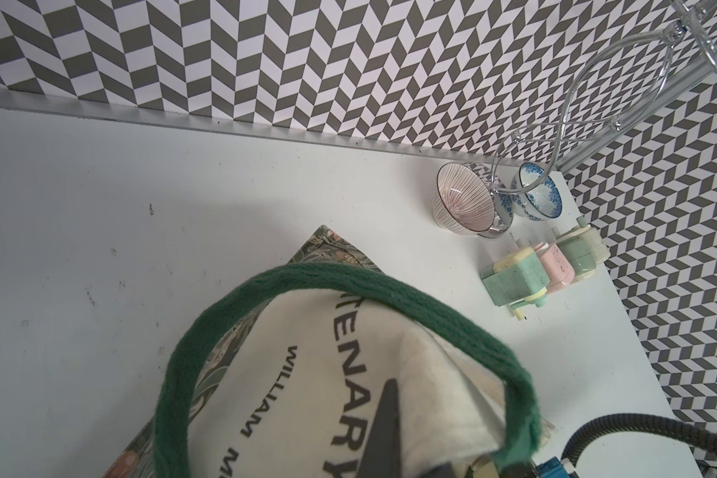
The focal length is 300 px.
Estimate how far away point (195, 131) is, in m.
0.389
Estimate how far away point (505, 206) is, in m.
0.588
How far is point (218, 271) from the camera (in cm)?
33.4
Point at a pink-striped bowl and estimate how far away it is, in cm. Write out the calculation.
Location: (463, 202)
Edges: (437, 195), (493, 203)
Size in the image = √((493 - 437)² + (203 - 195)²) = 57 px
Real size ≈ 10.5 cm
Depth = focal length · real size / size in the image = 300 · 10.5 / 57 = 55.3 cm
